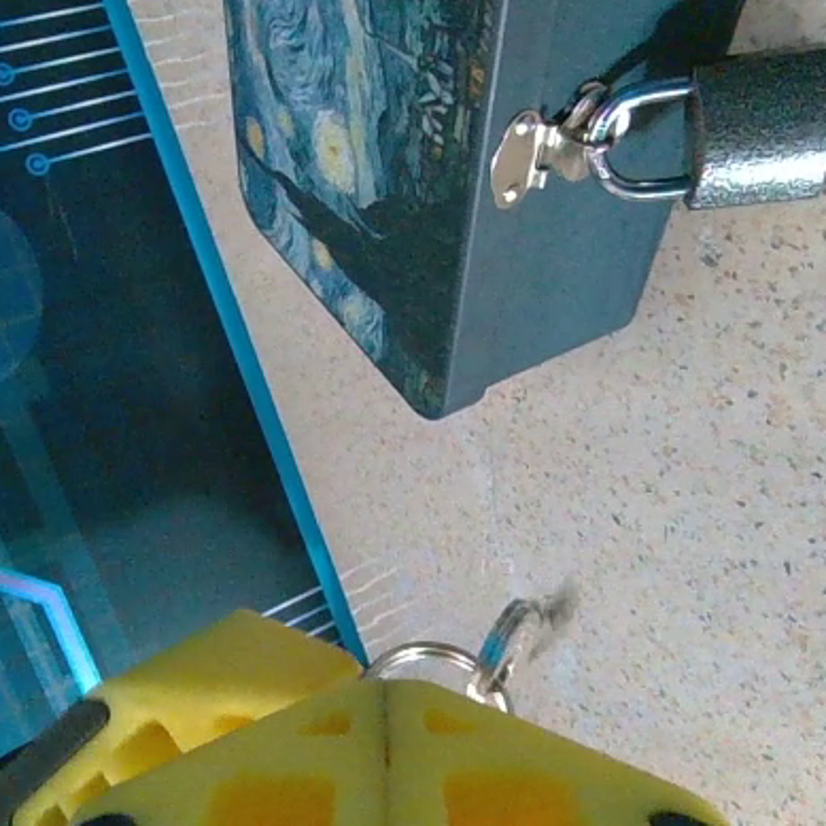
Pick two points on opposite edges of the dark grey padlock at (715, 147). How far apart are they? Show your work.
True size ~ 3.0 cm
Edges: (707, 66), (721, 206)
Size in the image = sqrt((721 - 707)**2 + (206 - 66)**2) = 141 px
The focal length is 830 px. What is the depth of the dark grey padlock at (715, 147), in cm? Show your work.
Depth = focal length * true size / size in the image = 830 * 3.0 / 141 = 17.7 cm
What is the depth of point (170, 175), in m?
0.710
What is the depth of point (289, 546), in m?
0.771
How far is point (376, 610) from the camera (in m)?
0.612
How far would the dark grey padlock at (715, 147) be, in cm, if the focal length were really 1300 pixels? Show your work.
Depth = focal length * true size / size in the image = 1300 * 3.0 / 141 = 27.7 cm
